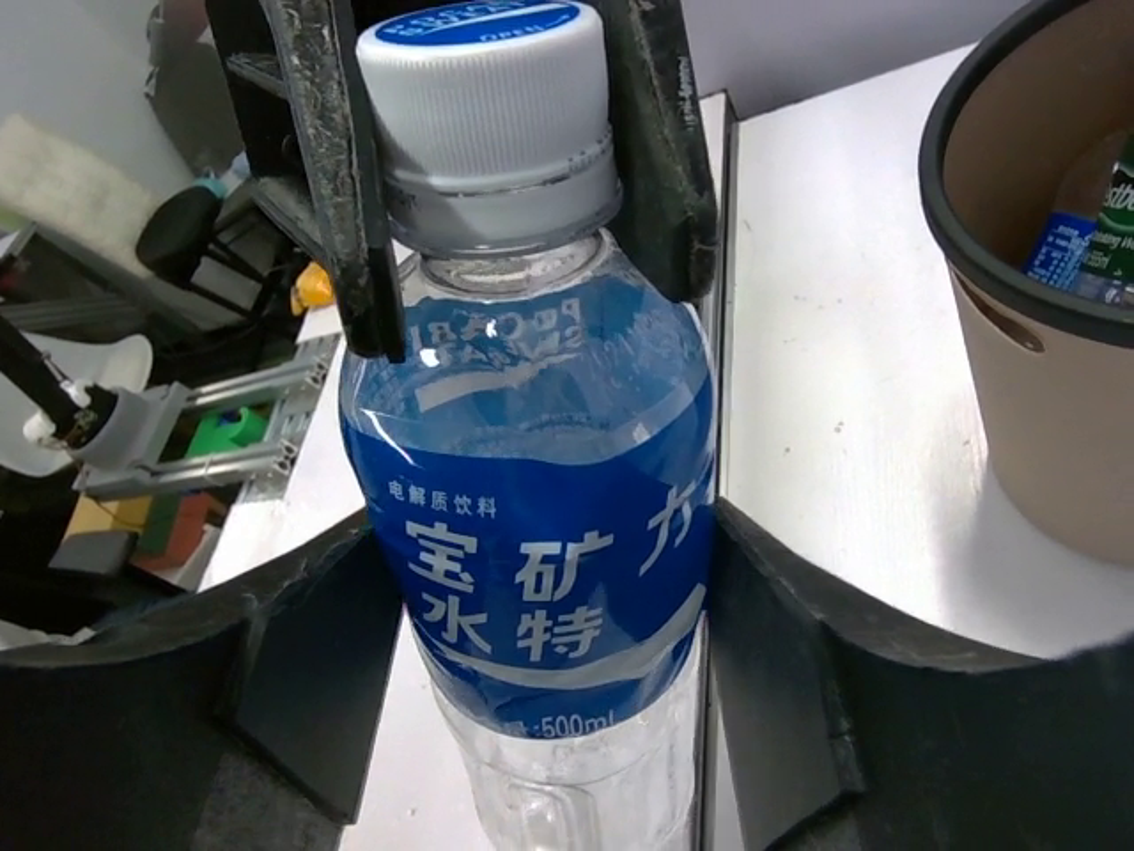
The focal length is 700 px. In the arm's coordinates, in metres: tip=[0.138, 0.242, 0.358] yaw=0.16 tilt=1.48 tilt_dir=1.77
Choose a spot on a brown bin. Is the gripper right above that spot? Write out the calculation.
Brown bin: at (1046, 87)
Spot straight below the gripper: (831, 755)
Error right in the picture: about 0.174 m
Error up in the picture: about 0.225 m
Picture right, in the arm's axes = (cos(yaw), sin(yaw)) = (cos(0.16), sin(0.16)) = (0.987, 0.159)
Picture up, in the arm's axes = (-sin(yaw), cos(yaw)) = (-0.159, 0.987)
Move = error right * picture right + error up * picture up = 0.174 * (0.987, 0.159) + 0.225 * (-0.159, 0.987) = (0.136, 0.250) m
New position = tip + move = (0.138, 0.242) + (0.136, 0.250) = (0.274, 0.492) m
Distance to move = sqrt(0.136^2 + 0.250^2) = 0.285 m
Lined up (within 0.02 m)? 0.285 >= 0.02, so no
